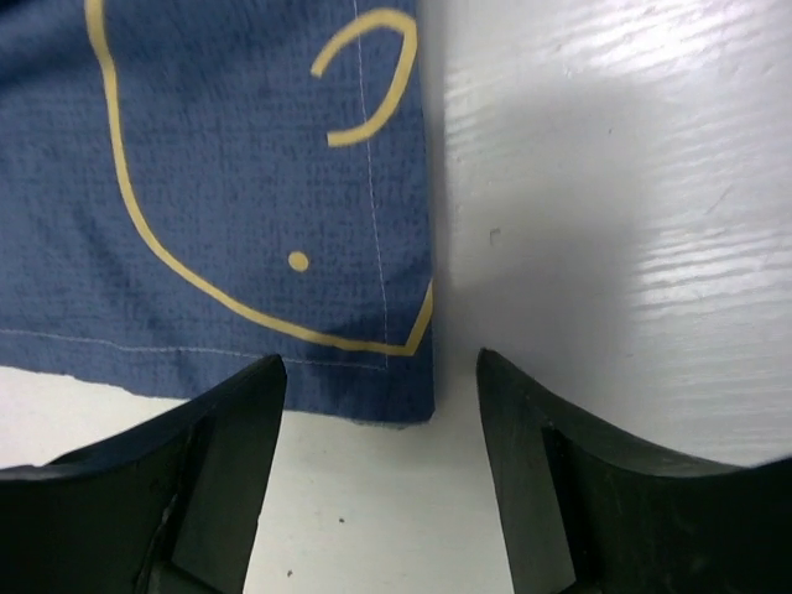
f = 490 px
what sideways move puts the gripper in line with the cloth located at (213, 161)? My estimate is 5.2 cm left.
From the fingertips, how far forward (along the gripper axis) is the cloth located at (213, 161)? Close to 5.0 cm.
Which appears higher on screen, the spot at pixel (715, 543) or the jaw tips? In the camera image, the jaw tips appear higher than the spot at pixel (715, 543).
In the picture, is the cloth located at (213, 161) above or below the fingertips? In the picture, the cloth located at (213, 161) is above the fingertips.
